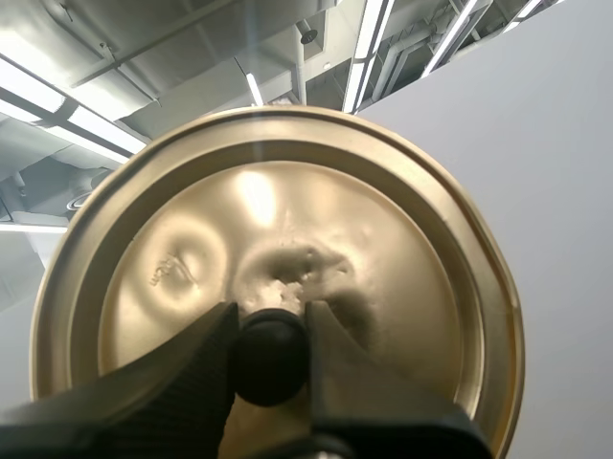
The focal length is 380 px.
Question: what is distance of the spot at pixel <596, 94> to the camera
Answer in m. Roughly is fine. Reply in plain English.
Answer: The spot at pixel <596, 94> appears at a camera distance of 0.40 metres.

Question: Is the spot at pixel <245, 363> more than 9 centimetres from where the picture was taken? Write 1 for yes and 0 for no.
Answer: 1

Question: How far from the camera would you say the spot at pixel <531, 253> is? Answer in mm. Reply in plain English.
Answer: The camera is separated from the spot at pixel <531, 253> by 385 millimetres.

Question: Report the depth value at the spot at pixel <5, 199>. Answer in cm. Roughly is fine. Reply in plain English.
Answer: From the viewpoint of this photo, the spot at pixel <5, 199> is 230 centimetres away.

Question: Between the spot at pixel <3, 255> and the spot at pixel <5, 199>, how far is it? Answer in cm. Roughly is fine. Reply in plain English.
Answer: Going straight from the spot at pixel <5, 199> to the spot at pixel <3, 255> covers 40 centimetres.

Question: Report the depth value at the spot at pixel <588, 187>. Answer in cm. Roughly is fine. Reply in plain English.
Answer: The camera sees the spot at pixel <588, 187> at a depth of 39 centimetres.

